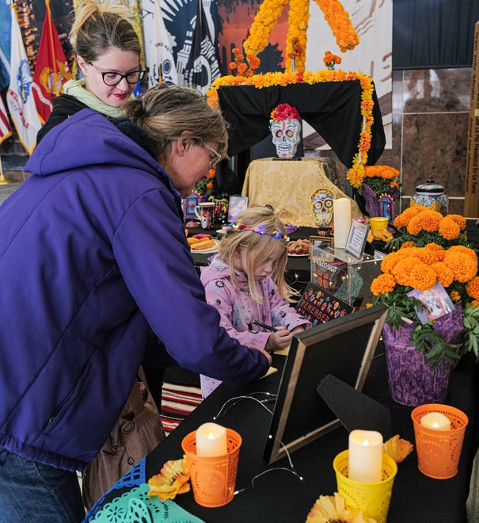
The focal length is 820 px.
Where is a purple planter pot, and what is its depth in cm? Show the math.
Pixel: (414, 365)
Opposite edges: (401, 403), (456, 305)
Size in the image = √((456 − 401)² + (403 − 305)²) = 112 px
Physical size ≈ 22.1 cm
Distance = focal length × physical size / size in the image = 820 × 22.1 / 112 = 161.8 cm
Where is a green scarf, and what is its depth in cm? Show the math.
Pixel: (90, 98)
Opposite edges: (65, 83), (123, 116)
Size in the image = √((123 − 65)² + (116 − 83)²) = 67 px
Physical size ≈ 19.3 cm
Distance = focal length × physical size / size in the image = 820 × 19.3 / 67 = 236.2 cm
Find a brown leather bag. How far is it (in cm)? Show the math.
Pixel: (123, 443)
Opposite edges: (85, 506), (150, 394)
Size in the image = √((150 − 85)² + (506 − 394)²) = 129 px
Physical size ≈ 26.8 cm
Distance = focal length × physical size / size in the image = 820 × 26.8 / 129 = 170.4 cm
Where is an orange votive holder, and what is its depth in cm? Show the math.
Pixel: (213, 471)
Opposite edges: (212, 506), (226, 429)
Size in the image = √((226 − 212)² + (506 − 429)²) = 78 px
Physical size ≈ 12.8 cm
Distance = focal length × physical size / size in the image = 820 × 12.8 / 78 = 134.6 cm
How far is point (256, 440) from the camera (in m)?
1.52
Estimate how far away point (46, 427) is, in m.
1.45
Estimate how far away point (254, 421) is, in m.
1.59
